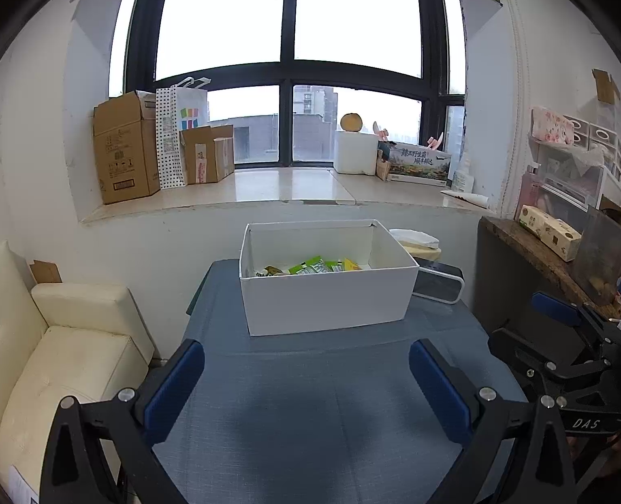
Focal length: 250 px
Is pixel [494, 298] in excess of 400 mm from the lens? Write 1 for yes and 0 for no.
1

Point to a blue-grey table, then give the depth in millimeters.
[313, 413], 276 mm

